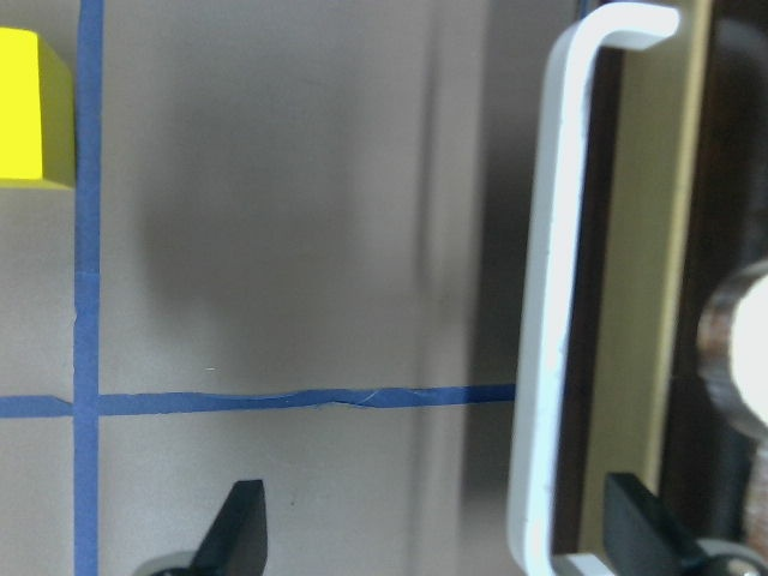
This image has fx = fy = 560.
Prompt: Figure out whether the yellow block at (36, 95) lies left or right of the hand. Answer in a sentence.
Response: Pretty sure it's left.

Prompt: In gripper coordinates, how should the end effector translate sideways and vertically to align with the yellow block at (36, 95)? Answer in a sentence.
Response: You'd move 140 mm to the left and 123 mm up.

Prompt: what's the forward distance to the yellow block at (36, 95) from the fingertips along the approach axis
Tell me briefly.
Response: Still 53 mm.

